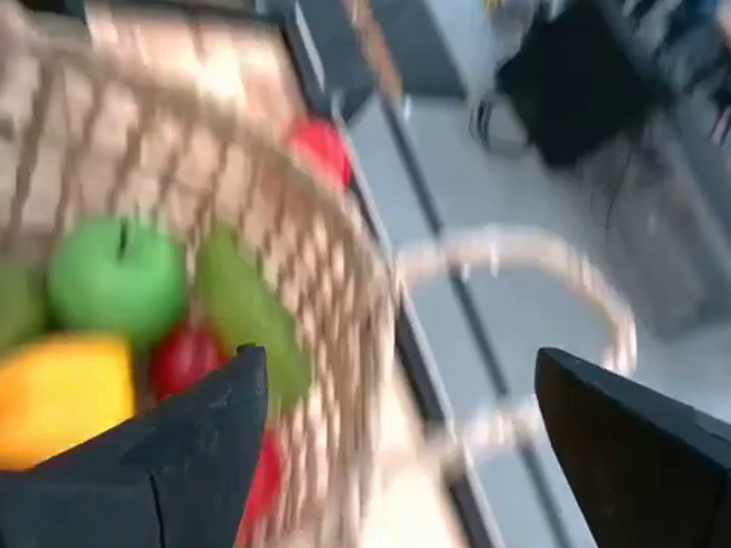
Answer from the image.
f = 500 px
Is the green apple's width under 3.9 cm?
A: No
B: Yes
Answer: A: No
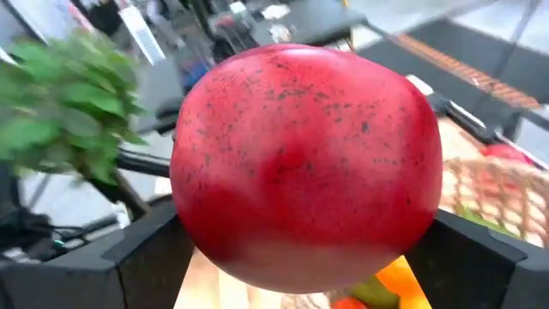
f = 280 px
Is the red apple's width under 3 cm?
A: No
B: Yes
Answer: A: No
